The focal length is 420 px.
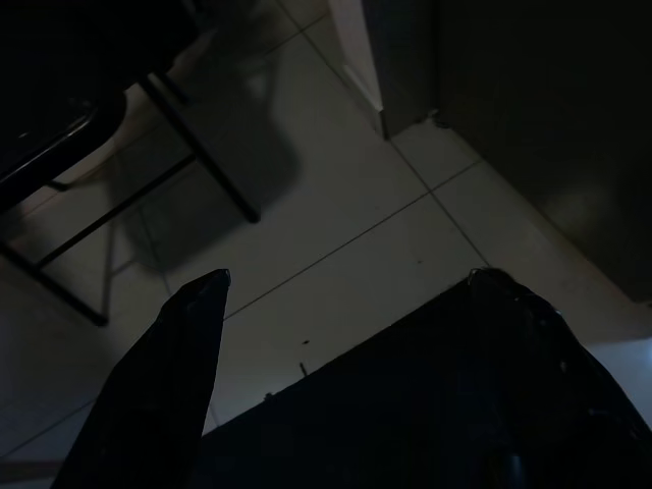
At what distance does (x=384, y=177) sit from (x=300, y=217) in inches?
7.67

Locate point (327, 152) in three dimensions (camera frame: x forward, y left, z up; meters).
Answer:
(0.915, 0.004, 0.200)

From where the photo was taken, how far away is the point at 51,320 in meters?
0.937

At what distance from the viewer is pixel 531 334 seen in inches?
3.08

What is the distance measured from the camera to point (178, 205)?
3.164ft

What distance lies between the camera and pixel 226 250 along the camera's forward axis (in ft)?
2.925

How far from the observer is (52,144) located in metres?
0.541

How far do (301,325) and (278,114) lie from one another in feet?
1.642

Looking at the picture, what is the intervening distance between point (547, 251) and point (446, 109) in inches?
12.95

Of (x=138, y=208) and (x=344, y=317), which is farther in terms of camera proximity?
(x=138, y=208)

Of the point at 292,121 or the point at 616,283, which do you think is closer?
the point at 616,283

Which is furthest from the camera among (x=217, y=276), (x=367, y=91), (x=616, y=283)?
(x=367, y=91)

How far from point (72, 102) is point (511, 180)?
72.4 cm

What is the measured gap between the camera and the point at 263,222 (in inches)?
35.23

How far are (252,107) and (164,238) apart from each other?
0.377 metres

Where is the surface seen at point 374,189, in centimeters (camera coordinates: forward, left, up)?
(86.2, -9.3, 11.0)

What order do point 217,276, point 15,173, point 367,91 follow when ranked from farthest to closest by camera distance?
point 367,91 → point 15,173 → point 217,276

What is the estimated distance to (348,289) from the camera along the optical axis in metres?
0.802

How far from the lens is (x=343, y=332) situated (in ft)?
2.539

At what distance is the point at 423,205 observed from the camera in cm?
82.9

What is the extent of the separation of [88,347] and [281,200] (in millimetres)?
522

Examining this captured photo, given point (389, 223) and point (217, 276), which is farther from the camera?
point (389, 223)

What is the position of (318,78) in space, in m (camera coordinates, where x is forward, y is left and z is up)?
(0.989, 0.026, 0.391)
